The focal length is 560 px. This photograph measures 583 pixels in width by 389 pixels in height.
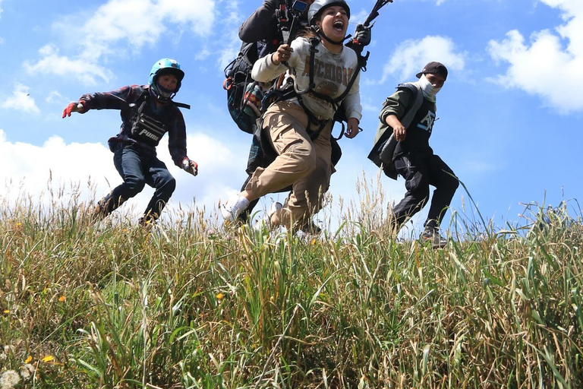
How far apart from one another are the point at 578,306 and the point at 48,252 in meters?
3.42

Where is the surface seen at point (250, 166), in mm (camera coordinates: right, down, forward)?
(-422, -288, 5844)

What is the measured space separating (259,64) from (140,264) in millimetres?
2108

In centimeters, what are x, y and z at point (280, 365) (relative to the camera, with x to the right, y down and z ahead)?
(-5, 81, 266)

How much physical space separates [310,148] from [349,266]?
7.00 ft

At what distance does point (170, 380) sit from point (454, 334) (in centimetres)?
137

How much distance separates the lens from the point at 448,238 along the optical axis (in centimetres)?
318

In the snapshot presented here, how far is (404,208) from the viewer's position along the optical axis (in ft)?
20.5

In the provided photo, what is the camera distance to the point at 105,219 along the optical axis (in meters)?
5.32

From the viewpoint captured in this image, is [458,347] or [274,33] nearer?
[458,347]

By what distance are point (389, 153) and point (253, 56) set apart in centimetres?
191

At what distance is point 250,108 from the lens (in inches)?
233

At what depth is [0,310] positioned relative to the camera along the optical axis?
10.8ft

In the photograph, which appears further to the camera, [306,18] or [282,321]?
[306,18]

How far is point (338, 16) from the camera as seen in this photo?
534 centimetres

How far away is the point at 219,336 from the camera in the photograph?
278 centimetres

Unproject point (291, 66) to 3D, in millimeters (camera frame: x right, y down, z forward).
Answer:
(4, -1195, 5262)

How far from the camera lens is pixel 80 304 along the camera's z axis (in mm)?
3471

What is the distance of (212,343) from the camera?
2.81 metres

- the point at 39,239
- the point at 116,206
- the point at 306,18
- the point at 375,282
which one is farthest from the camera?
the point at 116,206

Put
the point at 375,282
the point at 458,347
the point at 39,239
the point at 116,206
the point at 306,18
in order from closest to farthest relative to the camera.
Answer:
the point at 458,347
the point at 375,282
the point at 39,239
the point at 306,18
the point at 116,206

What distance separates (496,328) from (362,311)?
2.05ft
